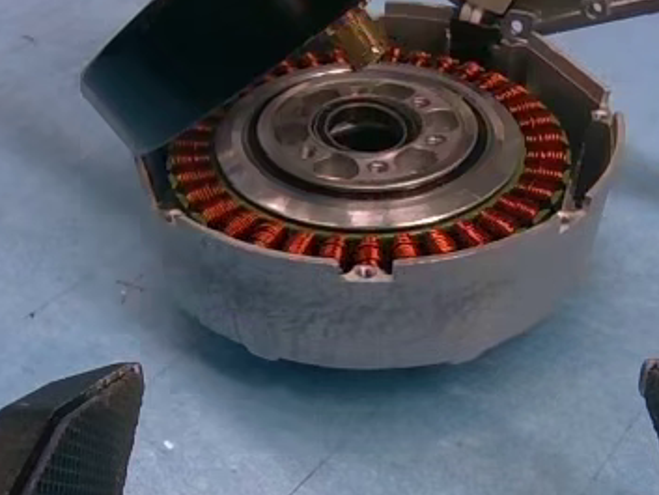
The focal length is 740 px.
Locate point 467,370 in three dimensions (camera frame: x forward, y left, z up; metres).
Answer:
(0.141, -0.026, -0.024)

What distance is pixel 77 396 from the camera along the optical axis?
0.079 meters

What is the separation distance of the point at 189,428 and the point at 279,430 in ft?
0.054

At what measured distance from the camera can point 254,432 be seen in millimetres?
131

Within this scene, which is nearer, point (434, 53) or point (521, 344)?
point (521, 344)

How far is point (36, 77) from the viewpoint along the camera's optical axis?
226 mm

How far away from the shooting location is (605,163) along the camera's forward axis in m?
0.141

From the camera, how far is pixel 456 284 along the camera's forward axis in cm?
11.7

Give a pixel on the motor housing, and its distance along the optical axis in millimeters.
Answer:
(379, 213), 132 millimeters

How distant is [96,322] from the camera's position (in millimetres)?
151

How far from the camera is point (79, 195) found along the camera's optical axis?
0.183 m

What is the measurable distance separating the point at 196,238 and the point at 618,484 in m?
0.082

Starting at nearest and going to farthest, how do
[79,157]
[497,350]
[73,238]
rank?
[497,350] < [73,238] < [79,157]

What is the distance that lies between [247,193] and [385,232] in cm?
2.7

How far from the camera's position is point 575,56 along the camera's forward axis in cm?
23.3

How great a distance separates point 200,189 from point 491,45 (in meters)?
0.080

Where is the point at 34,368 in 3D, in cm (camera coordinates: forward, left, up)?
(14.2, 5.8, -2.4)

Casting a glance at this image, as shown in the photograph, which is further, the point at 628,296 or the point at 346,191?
the point at 628,296
